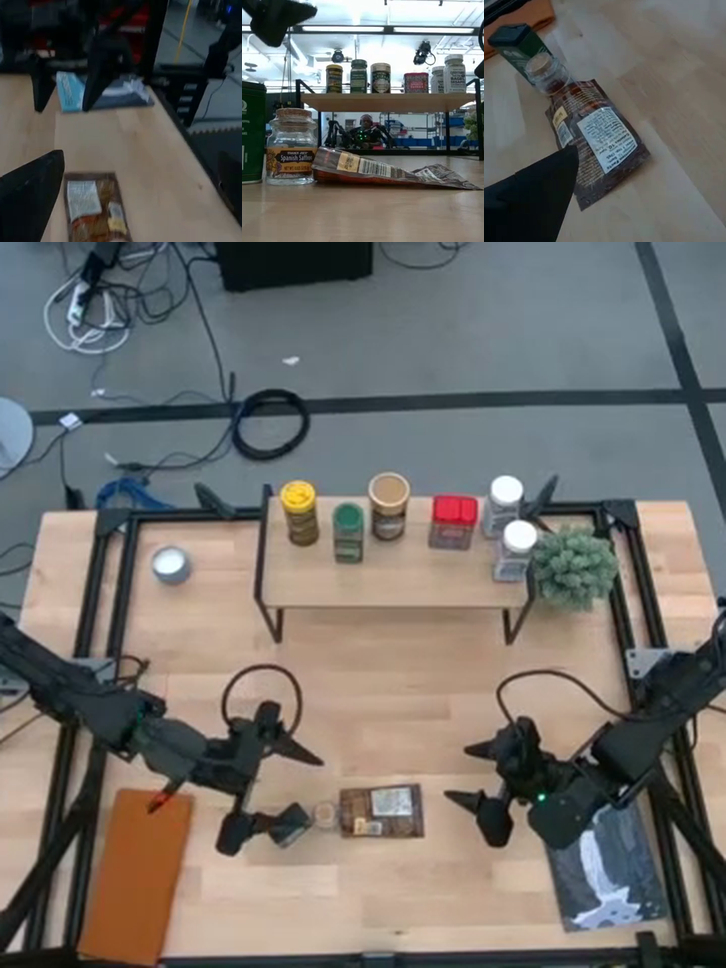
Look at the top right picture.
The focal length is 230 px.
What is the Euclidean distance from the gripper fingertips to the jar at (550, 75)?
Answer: around 18.1 centimeters
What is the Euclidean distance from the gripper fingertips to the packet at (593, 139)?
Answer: around 13.0 centimeters
